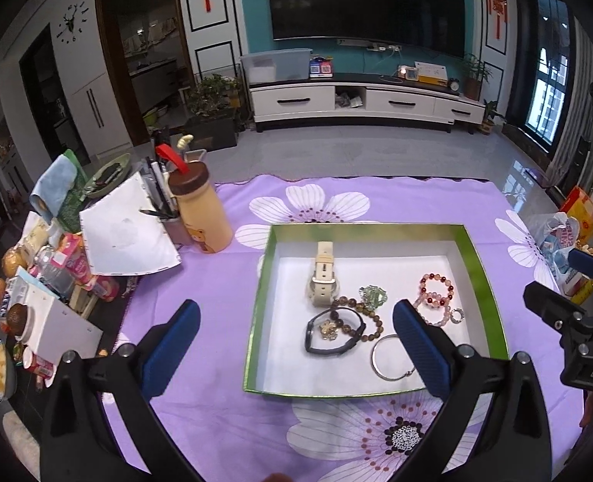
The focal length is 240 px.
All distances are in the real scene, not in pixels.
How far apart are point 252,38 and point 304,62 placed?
0.532 m

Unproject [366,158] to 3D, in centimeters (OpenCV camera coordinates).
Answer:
(43.2, -50.7, 135.9)

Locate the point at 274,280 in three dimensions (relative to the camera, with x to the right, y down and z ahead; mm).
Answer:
(-30, 52, 311)

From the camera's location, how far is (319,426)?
20.0 cm

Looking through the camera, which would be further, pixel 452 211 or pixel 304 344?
pixel 452 211

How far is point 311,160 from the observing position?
137.5 cm

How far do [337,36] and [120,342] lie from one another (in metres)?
2.067

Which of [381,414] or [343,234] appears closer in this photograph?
[381,414]

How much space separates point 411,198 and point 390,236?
0.179m

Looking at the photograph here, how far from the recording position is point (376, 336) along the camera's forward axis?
26.1 centimetres

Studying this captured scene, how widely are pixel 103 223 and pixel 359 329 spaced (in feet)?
1.425

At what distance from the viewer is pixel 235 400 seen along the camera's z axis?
224 mm

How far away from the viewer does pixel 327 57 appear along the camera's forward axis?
4.637 feet

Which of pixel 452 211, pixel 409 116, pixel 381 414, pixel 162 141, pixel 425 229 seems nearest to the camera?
pixel 381 414

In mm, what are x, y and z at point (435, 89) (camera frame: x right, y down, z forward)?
(1106, -1184, 1338)

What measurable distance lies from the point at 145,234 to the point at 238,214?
6.98 inches

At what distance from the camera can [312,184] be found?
0.470m

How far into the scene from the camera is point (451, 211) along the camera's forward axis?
0.396 metres

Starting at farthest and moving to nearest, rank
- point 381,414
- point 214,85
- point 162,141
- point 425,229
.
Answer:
point 214,85 → point 162,141 → point 425,229 → point 381,414

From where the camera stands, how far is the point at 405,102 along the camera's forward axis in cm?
144.2

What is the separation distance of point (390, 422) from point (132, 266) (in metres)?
0.394

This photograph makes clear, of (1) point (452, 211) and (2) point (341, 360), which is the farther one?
(1) point (452, 211)

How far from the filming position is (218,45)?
4.295ft
